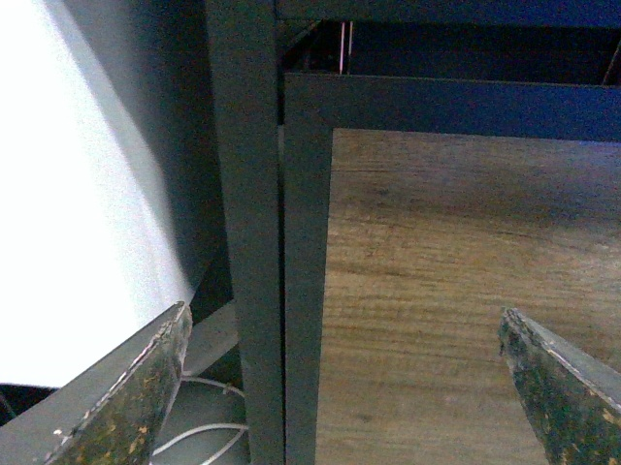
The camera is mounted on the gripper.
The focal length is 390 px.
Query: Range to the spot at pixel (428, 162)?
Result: 22.4 cm
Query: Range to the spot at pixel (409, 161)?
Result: 22.5 cm
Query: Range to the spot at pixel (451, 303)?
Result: 28.1 cm
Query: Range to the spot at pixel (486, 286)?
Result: 27.0 cm
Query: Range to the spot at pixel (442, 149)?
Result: 22.0 cm
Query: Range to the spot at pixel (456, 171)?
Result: 22.6 cm
